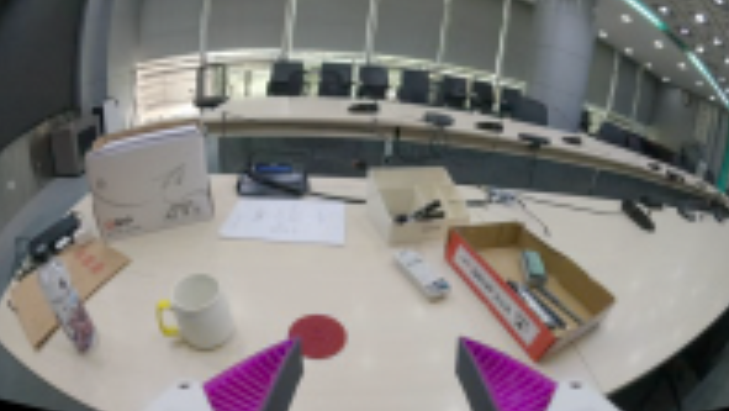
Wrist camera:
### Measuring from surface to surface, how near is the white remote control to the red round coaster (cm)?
approx. 16.3 cm

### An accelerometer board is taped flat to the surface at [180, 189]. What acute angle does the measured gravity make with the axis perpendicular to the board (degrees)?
approx. 88 deg

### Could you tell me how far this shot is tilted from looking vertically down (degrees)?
approx. 64 deg

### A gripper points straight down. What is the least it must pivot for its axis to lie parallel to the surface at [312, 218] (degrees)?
approx. 89 deg

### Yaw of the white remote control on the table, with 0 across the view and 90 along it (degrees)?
approx. 63 deg

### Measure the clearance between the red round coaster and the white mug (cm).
approx. 8.8 cm

